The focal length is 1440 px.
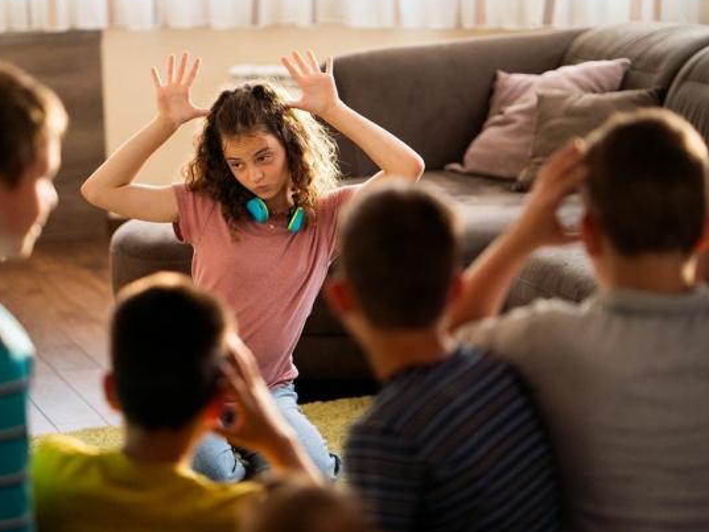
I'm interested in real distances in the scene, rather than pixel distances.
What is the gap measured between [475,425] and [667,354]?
0.22 metres

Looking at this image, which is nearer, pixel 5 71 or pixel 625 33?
pixel 5 71

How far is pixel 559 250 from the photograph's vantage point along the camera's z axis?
11.0ft

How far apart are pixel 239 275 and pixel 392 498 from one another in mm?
1375

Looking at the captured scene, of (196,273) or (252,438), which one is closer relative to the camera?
(252,438)

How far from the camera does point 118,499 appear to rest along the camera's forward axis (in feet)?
4.95

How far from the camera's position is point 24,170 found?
1559 mm

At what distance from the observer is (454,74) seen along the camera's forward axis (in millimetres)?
4451

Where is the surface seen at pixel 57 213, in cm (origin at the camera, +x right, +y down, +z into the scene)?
(-115, -20, 553)

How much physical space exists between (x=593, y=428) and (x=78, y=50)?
13.9 ft

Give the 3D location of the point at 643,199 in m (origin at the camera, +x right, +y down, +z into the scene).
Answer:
(0.31, -0.07, 1.57)

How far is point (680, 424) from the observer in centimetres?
155

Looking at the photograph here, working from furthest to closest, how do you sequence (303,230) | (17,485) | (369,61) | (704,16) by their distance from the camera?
(704,16) → (369,61) → (303,230) → (17,485)

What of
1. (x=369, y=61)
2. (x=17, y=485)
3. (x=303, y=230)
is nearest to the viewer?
(x=17, y=485)

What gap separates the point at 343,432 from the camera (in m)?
3.35

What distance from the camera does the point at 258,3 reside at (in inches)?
214

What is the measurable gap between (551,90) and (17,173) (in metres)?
2.85

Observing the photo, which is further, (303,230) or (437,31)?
(437,31)

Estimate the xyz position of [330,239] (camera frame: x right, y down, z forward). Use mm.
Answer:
(-47, -52, 2843)

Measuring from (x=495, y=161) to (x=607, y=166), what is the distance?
8.75 feet

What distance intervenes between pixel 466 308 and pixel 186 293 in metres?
0.35

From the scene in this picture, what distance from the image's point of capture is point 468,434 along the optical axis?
149 cm

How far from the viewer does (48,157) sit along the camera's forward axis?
1.59m
